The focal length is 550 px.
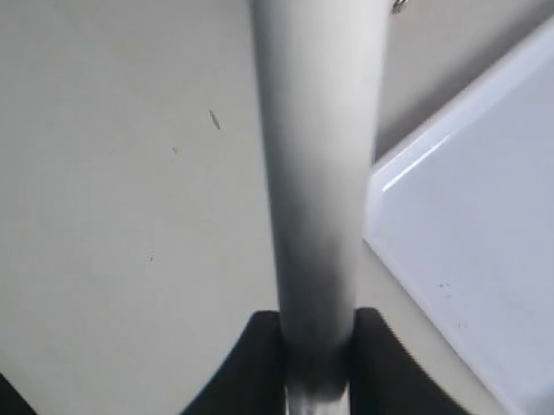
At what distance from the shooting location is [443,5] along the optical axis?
34.2 centimetres

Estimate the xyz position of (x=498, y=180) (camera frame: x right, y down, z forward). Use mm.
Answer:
(137, -16, 339)

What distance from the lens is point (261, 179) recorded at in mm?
358

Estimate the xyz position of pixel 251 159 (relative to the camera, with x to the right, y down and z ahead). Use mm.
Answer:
(-17, -31, 359)

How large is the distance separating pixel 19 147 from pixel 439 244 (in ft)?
0.918

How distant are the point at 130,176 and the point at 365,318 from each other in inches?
11.25

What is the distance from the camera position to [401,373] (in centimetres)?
8.8

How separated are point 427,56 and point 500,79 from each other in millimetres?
47

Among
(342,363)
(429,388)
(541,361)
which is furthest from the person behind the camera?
(541,361)

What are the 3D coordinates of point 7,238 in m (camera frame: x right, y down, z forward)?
(-0.177, 0.020, 0.380)

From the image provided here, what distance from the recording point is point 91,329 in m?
0.373

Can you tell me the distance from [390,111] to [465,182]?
0.064 metres

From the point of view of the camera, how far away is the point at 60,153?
37.5 centimetres

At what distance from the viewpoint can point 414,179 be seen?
0.345m

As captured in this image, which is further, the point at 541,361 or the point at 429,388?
the point at 541,361

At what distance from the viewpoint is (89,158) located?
1.222 ft

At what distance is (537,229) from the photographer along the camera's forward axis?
33.6 centimetres

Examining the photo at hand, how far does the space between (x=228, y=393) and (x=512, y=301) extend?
0.973 ft

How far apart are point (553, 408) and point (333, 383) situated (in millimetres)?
281

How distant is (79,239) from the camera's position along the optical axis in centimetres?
37.4

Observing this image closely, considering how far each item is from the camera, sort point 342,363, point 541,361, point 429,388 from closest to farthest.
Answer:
1. point 429,388
2. point 342,363
3. point 541,361

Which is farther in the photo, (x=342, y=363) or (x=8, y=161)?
(x=8, y=161)
